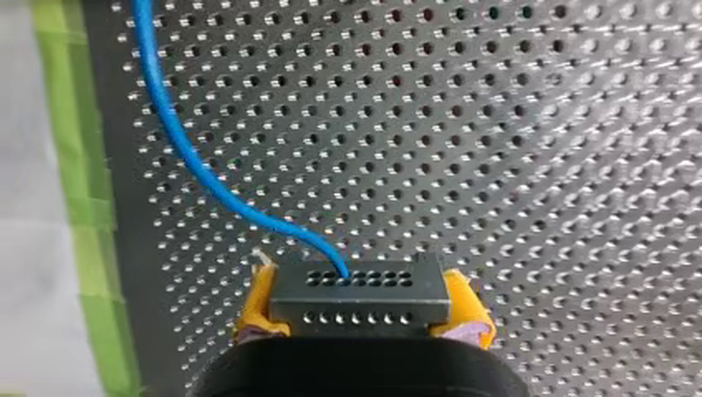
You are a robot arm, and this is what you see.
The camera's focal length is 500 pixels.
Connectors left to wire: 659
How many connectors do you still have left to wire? 659 connectors
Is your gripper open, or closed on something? Closed on something
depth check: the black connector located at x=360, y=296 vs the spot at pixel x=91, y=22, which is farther the spot at pixel x=91, y=22
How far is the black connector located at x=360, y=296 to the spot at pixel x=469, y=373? approx. 3.6 centimetres
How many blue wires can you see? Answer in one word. One
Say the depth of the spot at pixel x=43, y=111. approx. 38.3 centimetres
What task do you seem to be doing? Handling a connector with a wire
